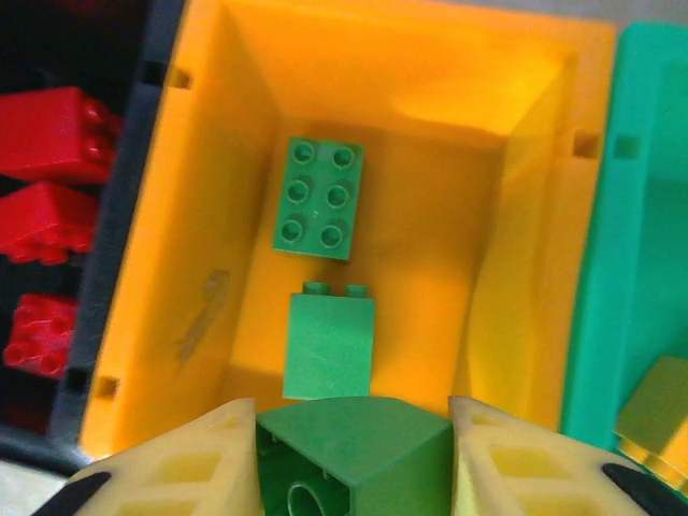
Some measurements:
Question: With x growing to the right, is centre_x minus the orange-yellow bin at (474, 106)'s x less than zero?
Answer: Yes

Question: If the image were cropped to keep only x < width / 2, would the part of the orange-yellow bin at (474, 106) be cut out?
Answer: Yes

